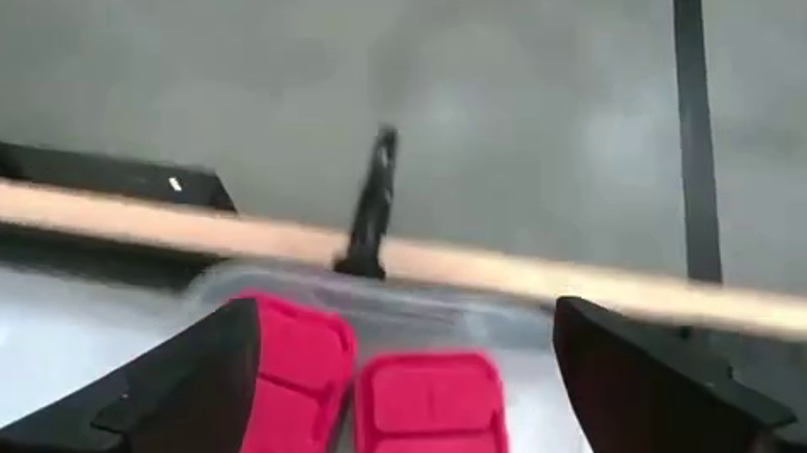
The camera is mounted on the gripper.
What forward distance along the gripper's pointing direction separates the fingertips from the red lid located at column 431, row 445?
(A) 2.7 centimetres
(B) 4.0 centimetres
(B) 4.0 centimetres
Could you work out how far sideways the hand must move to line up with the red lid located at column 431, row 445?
Right: 1.1 centimetres.
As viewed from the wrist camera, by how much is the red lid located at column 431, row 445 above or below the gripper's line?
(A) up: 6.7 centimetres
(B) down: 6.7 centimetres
(B) down: 6.7 centimetres
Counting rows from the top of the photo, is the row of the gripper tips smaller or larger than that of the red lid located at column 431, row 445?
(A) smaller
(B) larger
(A) smaller
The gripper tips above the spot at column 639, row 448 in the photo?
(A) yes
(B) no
(A) yes
